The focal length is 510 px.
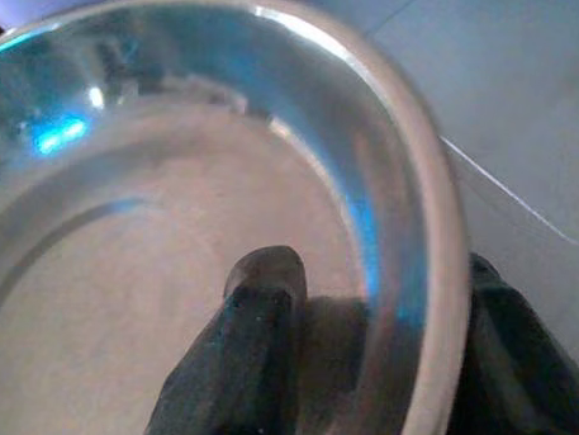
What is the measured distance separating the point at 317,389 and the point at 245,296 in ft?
0.094

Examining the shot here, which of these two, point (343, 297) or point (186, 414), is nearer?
point (186, 414)

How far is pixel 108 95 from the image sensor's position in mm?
160

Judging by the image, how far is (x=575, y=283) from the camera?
0.098m

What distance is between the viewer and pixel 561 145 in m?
0.117

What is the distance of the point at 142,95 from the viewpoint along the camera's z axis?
0.516 feet

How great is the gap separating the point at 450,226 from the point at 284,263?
0.031 m

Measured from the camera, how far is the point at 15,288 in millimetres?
149

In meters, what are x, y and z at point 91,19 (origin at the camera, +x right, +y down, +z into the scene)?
(-0.057, -0.057, 0.151)

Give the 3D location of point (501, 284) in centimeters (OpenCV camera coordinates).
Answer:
(3.0, 0.9, 7.1)

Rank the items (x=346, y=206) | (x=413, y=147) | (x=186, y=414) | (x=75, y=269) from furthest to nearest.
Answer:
(x=75, y=269), (x=346, y=206), (x=413, y=147), (x=186, y=414)

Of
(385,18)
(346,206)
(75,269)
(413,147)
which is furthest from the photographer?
(385,18)

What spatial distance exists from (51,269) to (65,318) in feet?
0.070

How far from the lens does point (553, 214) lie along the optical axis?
108 millimetres

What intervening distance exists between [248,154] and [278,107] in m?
0.015

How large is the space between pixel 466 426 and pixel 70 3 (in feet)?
0.609

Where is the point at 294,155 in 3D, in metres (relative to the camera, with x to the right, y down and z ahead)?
(0.001, -0.016, 0.130)

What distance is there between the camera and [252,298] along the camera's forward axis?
0.255ft

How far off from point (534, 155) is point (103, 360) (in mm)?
112

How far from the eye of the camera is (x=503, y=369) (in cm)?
6.0

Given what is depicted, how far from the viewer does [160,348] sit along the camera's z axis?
0.117 m

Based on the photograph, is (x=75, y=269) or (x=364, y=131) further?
(x=75, y=269)

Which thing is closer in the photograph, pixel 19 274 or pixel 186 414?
pixel 186 414
